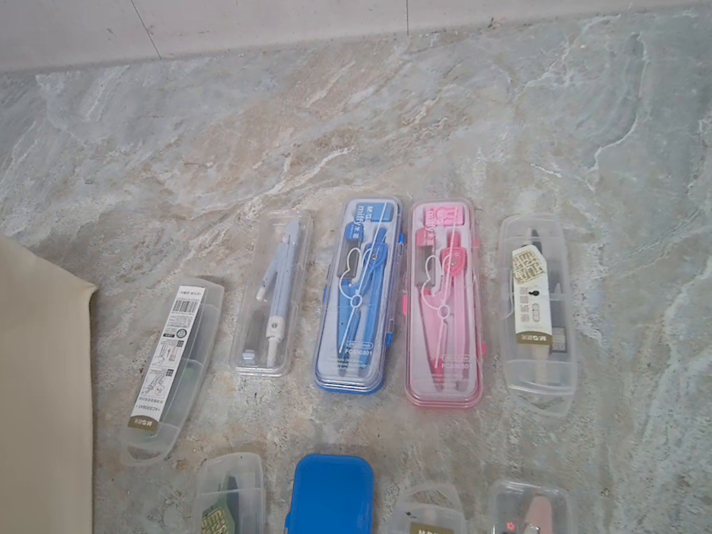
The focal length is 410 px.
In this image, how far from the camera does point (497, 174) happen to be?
36.3 centimetres

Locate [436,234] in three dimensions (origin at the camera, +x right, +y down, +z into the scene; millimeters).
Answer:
(62, -22, 327)

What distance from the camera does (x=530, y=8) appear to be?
46.0 centimetres

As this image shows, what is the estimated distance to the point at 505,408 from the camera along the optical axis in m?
0.26

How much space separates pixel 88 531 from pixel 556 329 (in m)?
0.35

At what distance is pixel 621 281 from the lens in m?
0.30

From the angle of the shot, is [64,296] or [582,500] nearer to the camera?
[582,500]

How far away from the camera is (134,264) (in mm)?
379

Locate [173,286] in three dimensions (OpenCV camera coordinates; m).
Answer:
(-0.162, 0.018, 0.360)

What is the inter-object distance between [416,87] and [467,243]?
0.19 meters

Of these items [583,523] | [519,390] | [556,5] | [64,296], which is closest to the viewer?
[583,523]

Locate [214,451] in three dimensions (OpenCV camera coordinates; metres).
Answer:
(-0.100, 0.123, 0.278)

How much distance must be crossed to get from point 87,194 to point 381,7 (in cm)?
36.8

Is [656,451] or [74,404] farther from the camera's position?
[74,404]

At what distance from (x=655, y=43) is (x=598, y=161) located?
0.493 feet

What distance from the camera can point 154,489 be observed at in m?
0.27

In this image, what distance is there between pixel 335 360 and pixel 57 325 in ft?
0.71

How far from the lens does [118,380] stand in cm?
32.0

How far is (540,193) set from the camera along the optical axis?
1.137 feet

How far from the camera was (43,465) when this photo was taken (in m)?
0.25

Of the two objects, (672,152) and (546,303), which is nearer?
(546,303)

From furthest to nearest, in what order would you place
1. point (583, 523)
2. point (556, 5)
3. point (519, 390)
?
1. point (556, 5)
2. point (519, 390)
3. point (583, 523)

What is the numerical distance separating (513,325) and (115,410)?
305mm
